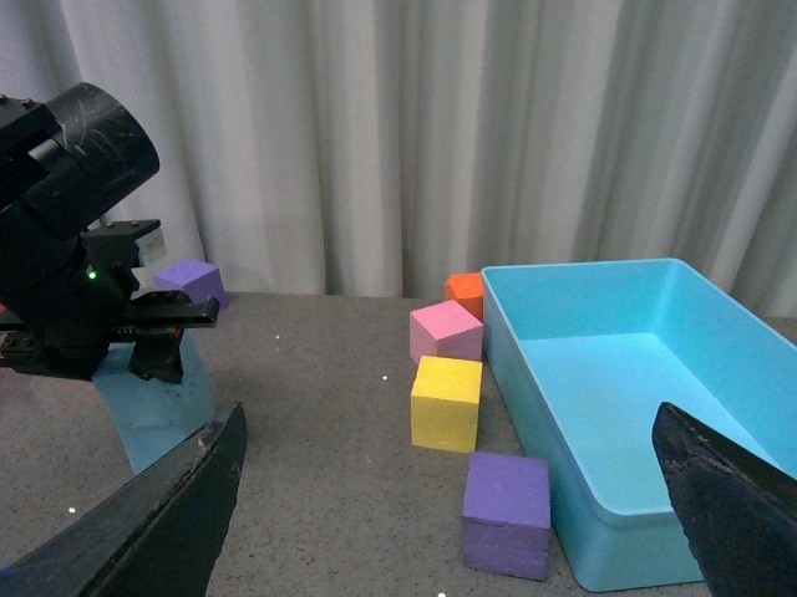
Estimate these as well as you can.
Is the resting block near (x=446, y=388) to the gripper's left or to its right? Right
How far must the end effector move forward until its tips are level with the resting block near (x=446, y=388)? About 0.261 m
